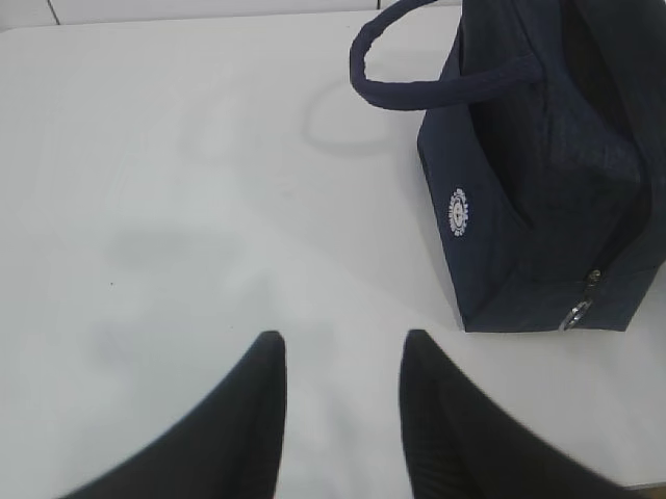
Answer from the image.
To get my fingers lined up with the bag at column 541, row 208, which way and how far do I move sideways? No need to be exact.
11 centimeters to the right
Going 10 centimeters along the direction the fingers point: short of the bag at column 541, row 208 still?
yes
